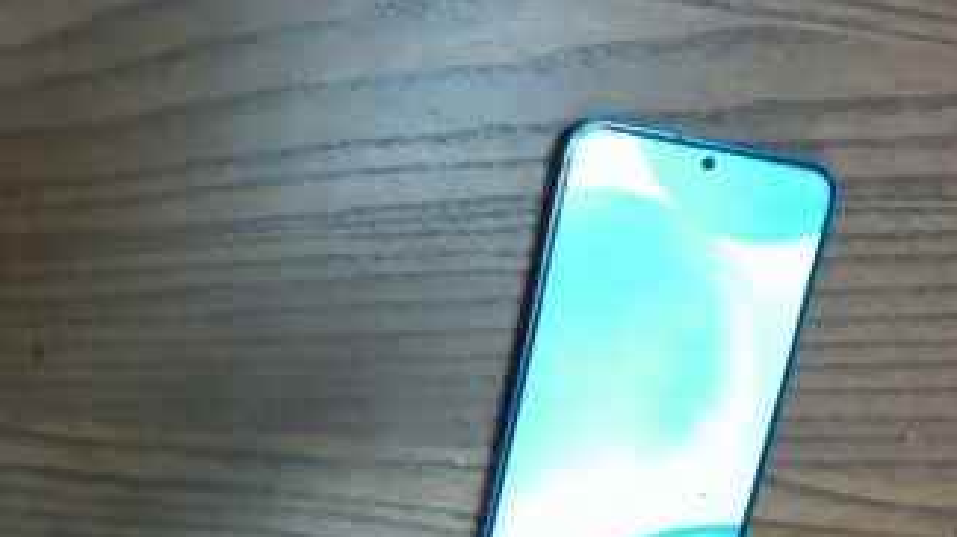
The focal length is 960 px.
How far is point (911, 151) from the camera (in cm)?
26.0
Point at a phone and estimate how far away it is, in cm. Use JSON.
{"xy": [686, 219], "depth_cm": 24.7}
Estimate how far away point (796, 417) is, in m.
0.275
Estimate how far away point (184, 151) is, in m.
0.235
